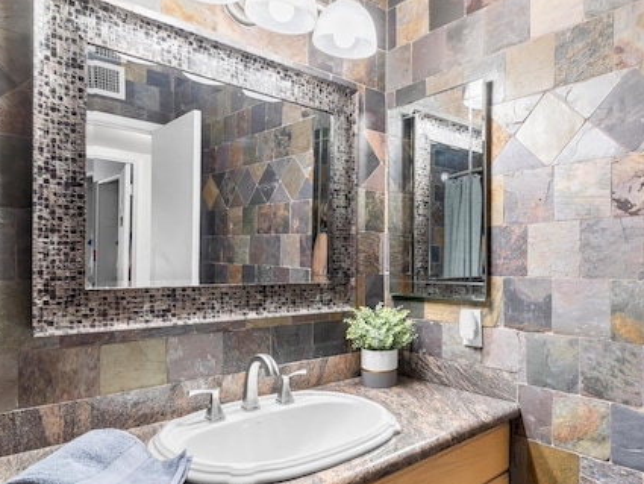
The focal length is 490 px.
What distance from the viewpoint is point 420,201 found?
1.87 m

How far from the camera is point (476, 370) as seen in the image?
5.37 feet

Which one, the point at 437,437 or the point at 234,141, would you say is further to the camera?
the point at 234,141

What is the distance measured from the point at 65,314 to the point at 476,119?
135cm

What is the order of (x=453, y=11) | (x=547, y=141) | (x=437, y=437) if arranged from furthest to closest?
(x=453, y=11), (x=547, y=141), (x=437, y=437)

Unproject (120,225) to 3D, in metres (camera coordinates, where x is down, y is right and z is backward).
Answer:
(-0.04, -0.53, -1.40)

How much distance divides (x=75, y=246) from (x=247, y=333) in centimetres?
56

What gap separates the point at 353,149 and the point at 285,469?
120 centimetres

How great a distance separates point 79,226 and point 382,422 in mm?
920

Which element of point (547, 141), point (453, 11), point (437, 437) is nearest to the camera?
point (437, 437)

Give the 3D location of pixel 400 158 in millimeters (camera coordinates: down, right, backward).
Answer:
(-334, 320, -1954)

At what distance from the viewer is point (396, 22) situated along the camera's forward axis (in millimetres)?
1997

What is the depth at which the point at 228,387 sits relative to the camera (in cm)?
156

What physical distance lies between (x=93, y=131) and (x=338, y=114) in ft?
2.77

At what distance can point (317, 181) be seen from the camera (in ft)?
5.96

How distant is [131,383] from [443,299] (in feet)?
3.41

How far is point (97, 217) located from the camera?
1.36 m

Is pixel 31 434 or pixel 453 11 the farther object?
pixel 453 11

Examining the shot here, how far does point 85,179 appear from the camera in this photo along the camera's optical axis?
4.39ft

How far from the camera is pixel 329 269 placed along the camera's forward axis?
1.83 metres

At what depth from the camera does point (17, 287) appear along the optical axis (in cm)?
127

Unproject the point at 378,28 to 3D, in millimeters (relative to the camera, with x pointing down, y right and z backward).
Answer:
(-866, 233, -1996)
